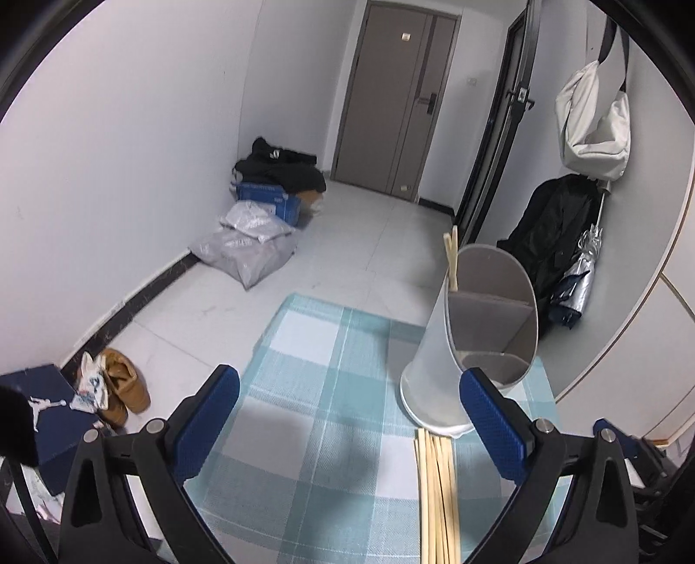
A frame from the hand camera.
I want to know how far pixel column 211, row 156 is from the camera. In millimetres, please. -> 928mm
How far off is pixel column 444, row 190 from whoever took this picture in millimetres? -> 2263mm
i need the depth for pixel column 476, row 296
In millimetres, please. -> 223mm
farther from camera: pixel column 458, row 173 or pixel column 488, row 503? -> pixel column 458, row 173
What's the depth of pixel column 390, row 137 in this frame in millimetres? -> 2114mm
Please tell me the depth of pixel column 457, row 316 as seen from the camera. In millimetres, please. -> 230mm
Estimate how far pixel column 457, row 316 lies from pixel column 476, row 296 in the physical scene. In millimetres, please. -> 26mm
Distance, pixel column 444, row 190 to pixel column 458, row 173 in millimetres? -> 219mm
